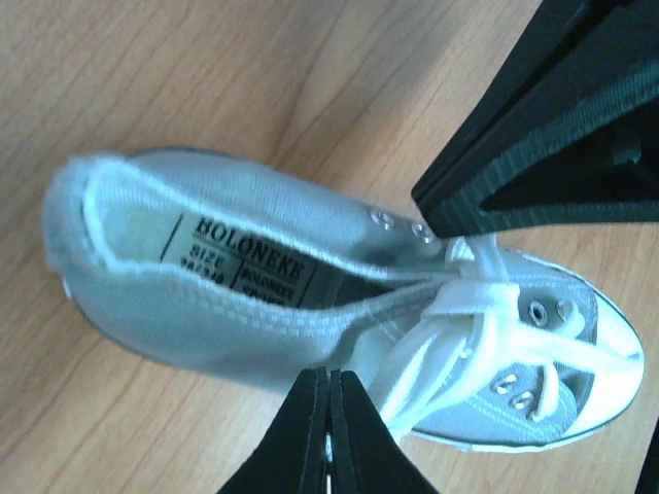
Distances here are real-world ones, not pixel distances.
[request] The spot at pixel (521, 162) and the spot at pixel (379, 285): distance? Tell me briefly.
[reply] About 48 millimetres, straight-line.
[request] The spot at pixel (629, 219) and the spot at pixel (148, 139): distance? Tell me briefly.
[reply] About 148 millimetres, straight-line.
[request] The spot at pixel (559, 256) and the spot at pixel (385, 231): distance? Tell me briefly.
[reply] About 161 millimetres, straight-line.
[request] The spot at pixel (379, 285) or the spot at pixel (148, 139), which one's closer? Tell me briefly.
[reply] The spot at pixel (379, 285), it seems.
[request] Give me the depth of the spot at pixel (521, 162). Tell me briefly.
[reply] The camera is 98 millimetres from the spot at pixel (521, 162).
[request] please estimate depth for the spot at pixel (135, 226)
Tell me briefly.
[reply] The camera is 100 millimetres from the spot at pixel (135, 226).
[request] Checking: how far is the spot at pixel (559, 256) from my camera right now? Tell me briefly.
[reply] About 229 millimetres from the camera.
